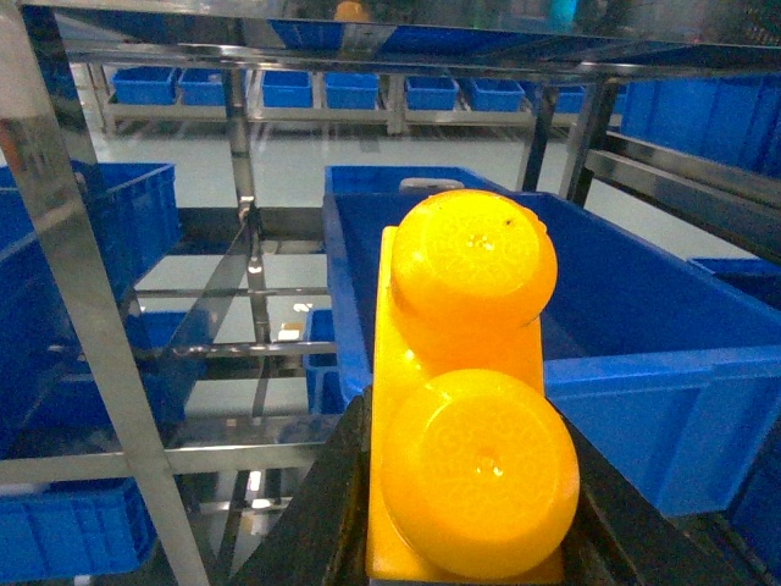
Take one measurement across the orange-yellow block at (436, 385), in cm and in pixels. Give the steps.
Real size ≈ 2.7 cm
Edge pixels: (375, 383), (543, 389)
Size in pixels = sqrt((543 - 375)^2 + (389 - 383)^2) = 168 px
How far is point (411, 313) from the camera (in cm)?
7.3
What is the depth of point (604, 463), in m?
0.072
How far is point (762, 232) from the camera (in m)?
0.643
